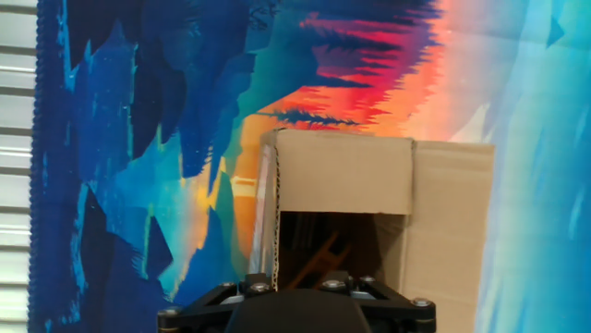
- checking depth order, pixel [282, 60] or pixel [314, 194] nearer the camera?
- In this photo, of pixel [282, 60] and pixel [314, 194], the one closer to the camera is pixel [314, 194].
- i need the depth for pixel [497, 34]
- From the lens, pixel [497, 34] is about 457 millimetres away.
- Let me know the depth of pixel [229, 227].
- From the viewpoint of this photo, pixel [229, 227] is 446 millimetres away.
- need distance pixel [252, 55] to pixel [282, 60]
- The distance of pixel [252, 55] from pixel [282, 60] is about 31 millimetres.
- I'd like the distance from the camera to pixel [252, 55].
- Seen from the camera, pixel [252, 55] lies at a depth of 433 millimetres.
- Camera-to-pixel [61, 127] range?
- Looking through the camera, pixel [61, 127] is about 422 millimetres away.
